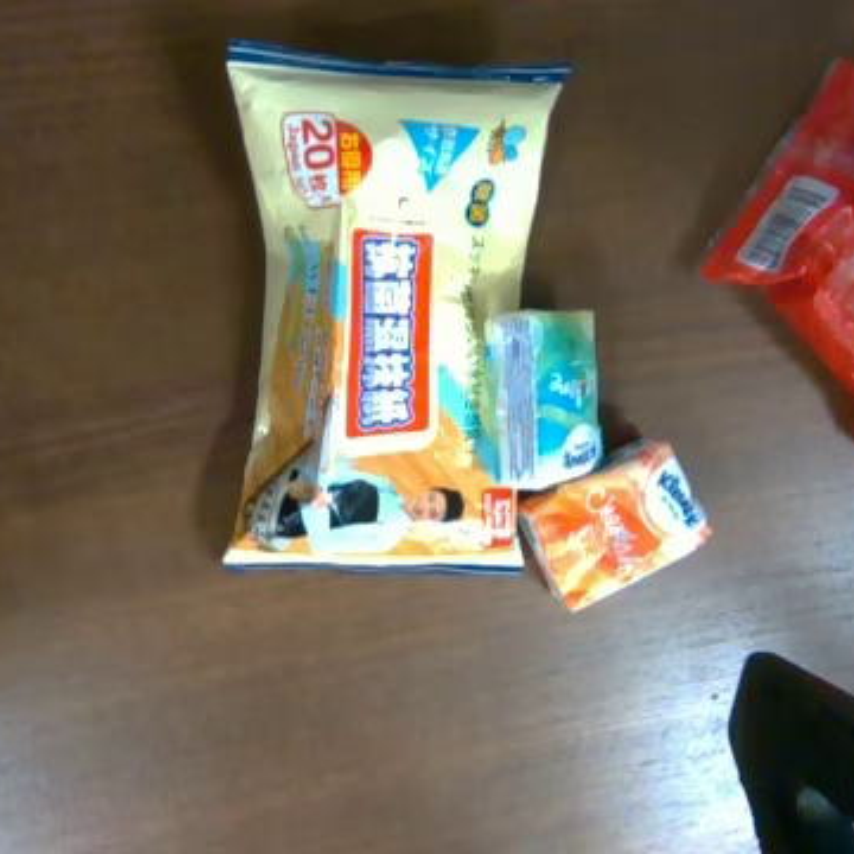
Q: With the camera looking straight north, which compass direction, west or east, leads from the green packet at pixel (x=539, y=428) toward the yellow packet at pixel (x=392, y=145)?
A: west
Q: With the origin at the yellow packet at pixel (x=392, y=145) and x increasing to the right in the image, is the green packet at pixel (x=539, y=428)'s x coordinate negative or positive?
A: positive
